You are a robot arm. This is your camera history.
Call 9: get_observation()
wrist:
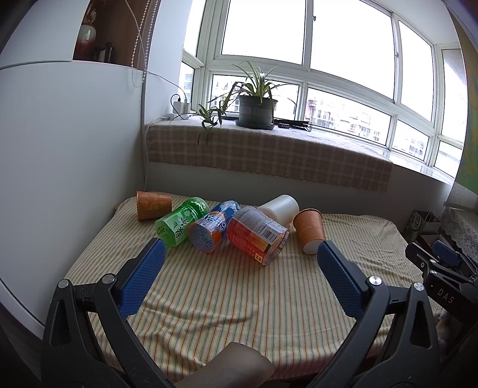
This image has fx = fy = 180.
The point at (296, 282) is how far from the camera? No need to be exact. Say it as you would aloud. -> Twenty-eight centimetres.
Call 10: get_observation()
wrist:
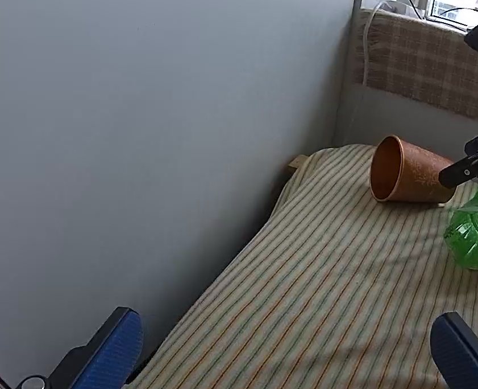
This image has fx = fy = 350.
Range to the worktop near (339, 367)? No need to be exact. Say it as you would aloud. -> Nineteen centimetres.
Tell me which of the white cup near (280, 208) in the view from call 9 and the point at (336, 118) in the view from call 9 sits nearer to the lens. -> The white cup near (280, 208) in the view from call 9.
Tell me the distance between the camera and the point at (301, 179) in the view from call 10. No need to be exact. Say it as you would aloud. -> Forty-three centimetres.
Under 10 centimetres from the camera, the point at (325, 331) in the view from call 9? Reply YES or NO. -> NO.
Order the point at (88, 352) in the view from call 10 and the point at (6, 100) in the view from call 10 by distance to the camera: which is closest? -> The point at (88, 352) in the view from call 10.
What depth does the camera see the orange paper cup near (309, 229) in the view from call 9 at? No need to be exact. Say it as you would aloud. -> Thirty-five centimetres.
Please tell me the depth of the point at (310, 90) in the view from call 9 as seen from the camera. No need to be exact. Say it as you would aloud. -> One hundred eleven centimetres.
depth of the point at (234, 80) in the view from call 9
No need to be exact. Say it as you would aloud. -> One hundred thirteen centimetres.
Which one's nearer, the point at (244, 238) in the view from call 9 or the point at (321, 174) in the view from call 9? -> The point at (244, 238) in the view from call 9.
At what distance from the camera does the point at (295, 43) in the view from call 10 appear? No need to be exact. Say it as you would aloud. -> Thirty-eight centimetres.
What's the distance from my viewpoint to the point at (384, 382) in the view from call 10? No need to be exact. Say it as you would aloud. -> Eighteen centimetres.
